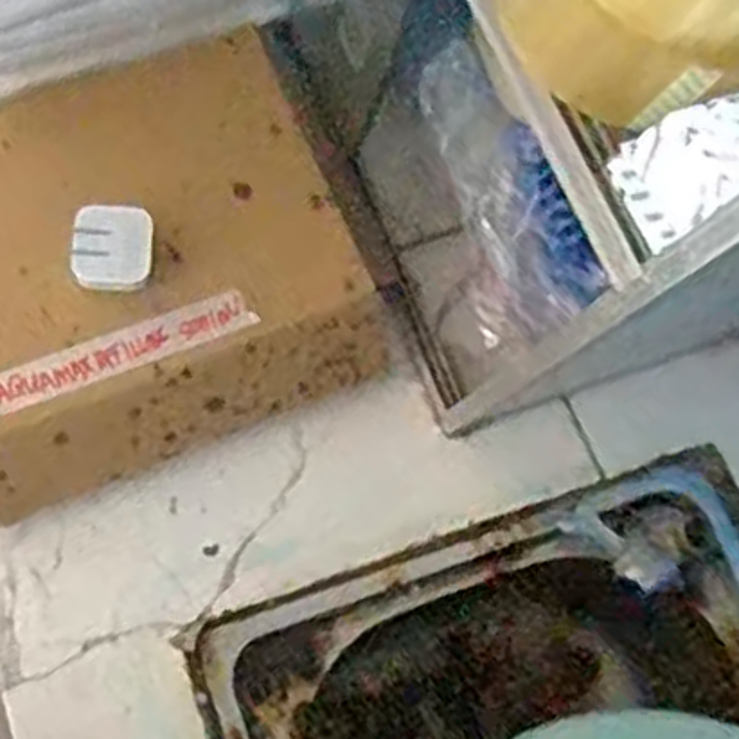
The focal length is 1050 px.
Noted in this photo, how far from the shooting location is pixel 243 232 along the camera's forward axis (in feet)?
2.08

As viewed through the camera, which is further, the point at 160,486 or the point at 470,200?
the point at 160,486

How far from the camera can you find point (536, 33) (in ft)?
1.38

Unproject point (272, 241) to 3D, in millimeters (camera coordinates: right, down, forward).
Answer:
(-58, -77, 633)

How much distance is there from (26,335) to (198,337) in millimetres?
102

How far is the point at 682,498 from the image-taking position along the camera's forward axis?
713mm

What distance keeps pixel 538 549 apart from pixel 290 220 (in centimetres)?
26.2

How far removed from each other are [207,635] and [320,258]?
240 mm

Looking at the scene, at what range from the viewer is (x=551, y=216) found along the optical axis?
0.55 metres

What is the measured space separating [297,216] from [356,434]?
0.508 ft

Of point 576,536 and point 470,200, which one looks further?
point 576,536

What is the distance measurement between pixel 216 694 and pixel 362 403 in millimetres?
200

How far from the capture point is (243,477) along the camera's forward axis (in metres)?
0.68

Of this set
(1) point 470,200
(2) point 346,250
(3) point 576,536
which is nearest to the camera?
(1) point 470,200

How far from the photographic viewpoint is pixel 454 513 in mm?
704

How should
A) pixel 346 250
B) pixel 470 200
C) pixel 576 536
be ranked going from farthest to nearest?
pixel 576 536 > pixel 346 250 > pixel 470 200

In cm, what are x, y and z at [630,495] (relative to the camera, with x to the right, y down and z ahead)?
(16.0, 7.6, 72.2)

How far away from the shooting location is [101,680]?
25.42 inches

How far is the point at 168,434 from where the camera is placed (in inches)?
25.61

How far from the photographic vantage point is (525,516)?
2.322 feet

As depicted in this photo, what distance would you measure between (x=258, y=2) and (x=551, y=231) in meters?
0.27

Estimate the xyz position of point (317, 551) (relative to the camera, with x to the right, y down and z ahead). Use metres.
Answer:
(-0.035, 0.112, 0.687)
